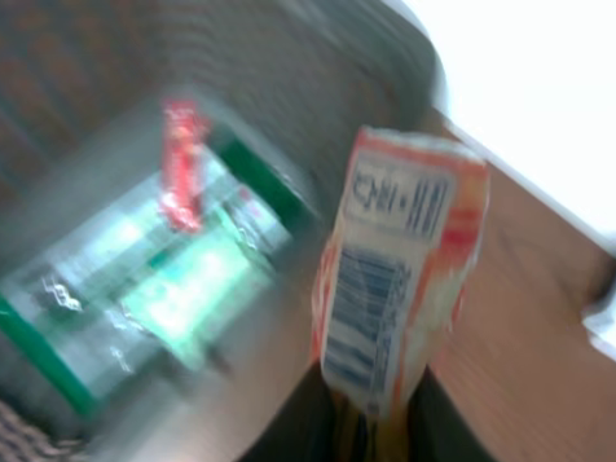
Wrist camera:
Is the barcode seen at <374, 276> more than 2.6 centimetres in width?
Answer: no
